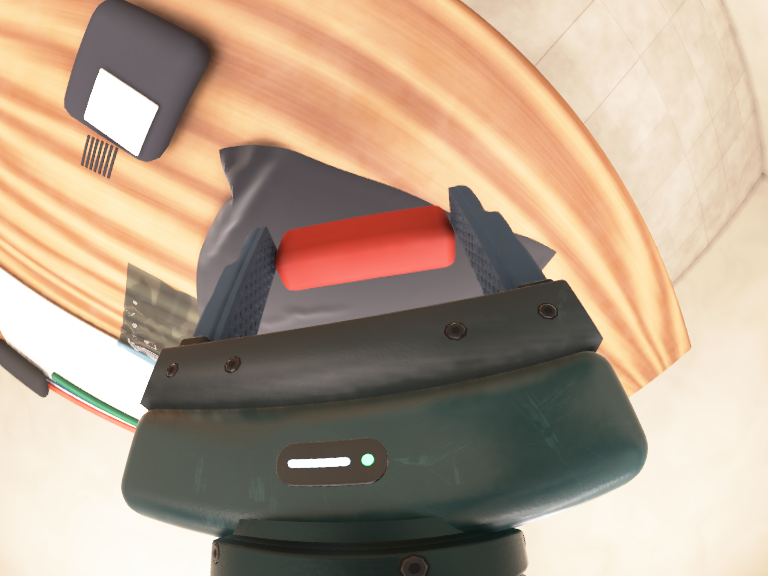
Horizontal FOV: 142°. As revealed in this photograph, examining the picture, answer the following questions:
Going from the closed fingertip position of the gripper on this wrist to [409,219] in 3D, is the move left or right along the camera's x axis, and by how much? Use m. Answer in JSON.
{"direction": "right", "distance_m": 0.025}

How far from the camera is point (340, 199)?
0.278 metres

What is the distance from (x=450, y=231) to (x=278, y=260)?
0.083m

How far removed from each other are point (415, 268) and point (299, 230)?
0.064m

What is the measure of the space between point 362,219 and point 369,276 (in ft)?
0.098

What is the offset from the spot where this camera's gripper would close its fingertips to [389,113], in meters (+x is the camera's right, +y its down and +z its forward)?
(0.017, -0.111, 0.079)

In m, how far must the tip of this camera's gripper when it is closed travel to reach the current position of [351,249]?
0.016

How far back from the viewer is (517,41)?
697mm

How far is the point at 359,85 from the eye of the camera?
21.0 cm

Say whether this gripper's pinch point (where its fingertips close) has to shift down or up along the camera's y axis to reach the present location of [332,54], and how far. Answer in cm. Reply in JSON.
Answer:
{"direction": "up", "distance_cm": 14.9}

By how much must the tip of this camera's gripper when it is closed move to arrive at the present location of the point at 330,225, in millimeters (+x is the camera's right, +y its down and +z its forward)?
(-15, 0, 8)

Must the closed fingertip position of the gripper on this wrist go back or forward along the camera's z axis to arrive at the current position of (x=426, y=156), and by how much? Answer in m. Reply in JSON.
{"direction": "forward", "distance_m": 0.106}

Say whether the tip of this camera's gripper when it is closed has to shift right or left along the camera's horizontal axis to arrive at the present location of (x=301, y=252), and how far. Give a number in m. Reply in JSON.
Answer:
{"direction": "left", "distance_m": 0.027}

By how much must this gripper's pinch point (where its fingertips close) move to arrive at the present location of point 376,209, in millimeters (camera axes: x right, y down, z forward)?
(5, -42, 138)

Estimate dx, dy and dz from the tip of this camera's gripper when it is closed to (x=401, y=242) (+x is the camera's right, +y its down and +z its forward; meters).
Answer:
(0.020, 0.012, -0.008)

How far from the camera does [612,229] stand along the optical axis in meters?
0.313

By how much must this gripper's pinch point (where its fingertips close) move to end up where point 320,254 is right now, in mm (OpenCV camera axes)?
(-17, 17, -6)

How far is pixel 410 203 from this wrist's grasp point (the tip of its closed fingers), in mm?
148

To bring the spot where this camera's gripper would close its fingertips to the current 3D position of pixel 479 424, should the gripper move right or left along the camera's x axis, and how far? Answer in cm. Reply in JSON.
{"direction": "right", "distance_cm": 2.8}

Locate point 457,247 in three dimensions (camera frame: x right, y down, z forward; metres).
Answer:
(0.078, -0.043, 0.322)
